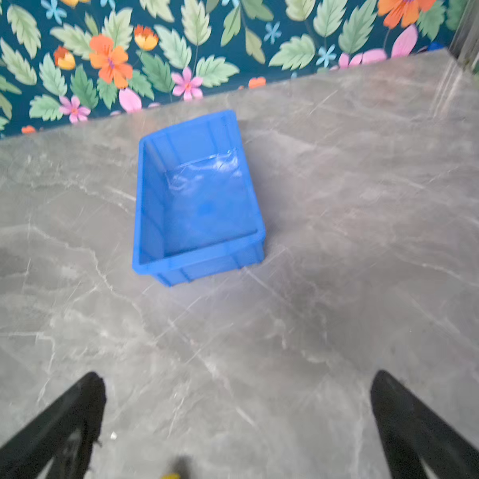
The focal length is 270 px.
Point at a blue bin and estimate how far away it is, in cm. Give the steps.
Position in the image: (199, 226)
Edge pixels: (167, 127), (206, 276)
Apparent size = √((206 − 167)² + (276 − 127)²) = 154 px
Physical size ≈ 19.7 cm
Depth = focal length × physical size / apparent size = 270 × 19.7 / 154 = 34.5 cm
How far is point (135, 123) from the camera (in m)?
0.503
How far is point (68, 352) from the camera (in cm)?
29.4
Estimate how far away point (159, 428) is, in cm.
23.8
